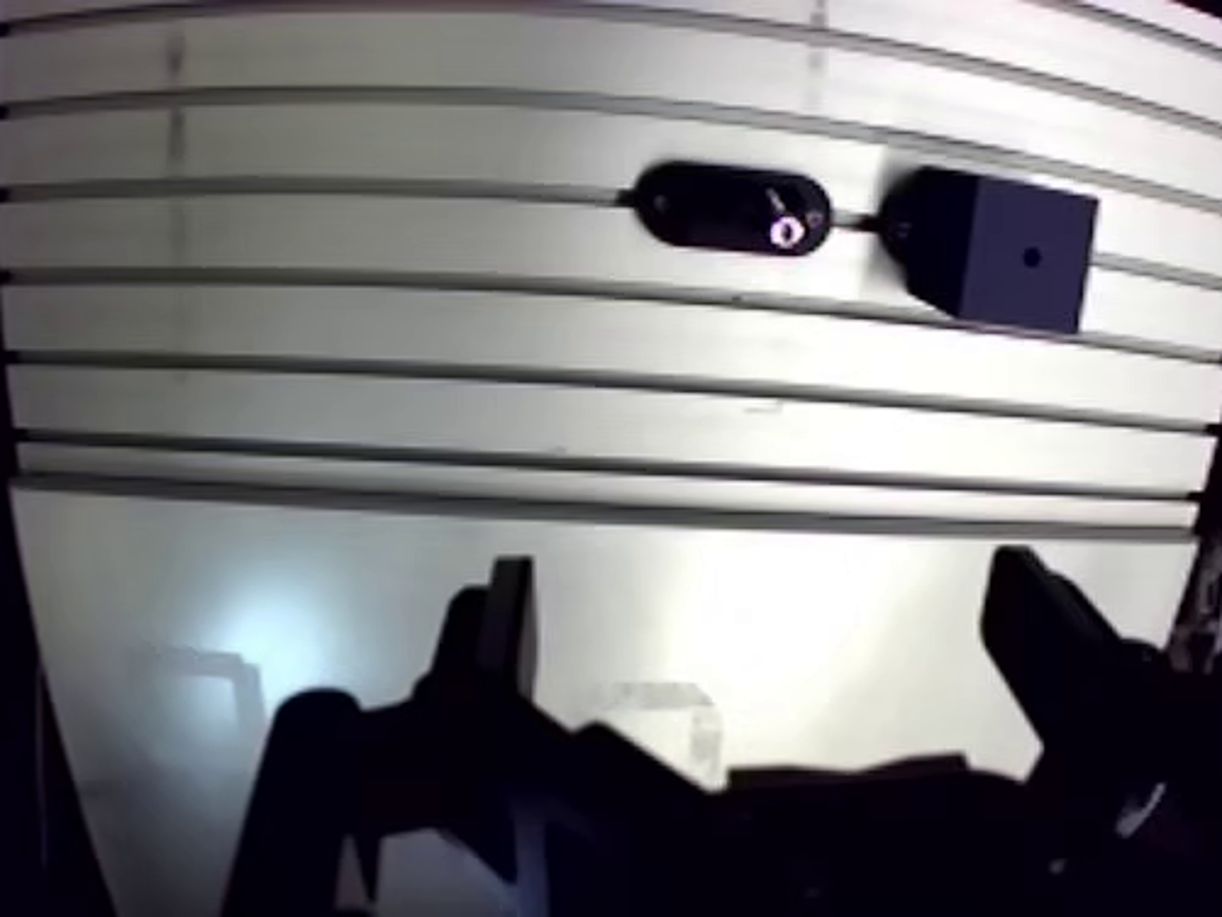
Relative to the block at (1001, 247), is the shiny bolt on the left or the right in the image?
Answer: left
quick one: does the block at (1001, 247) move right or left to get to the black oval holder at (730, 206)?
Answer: left
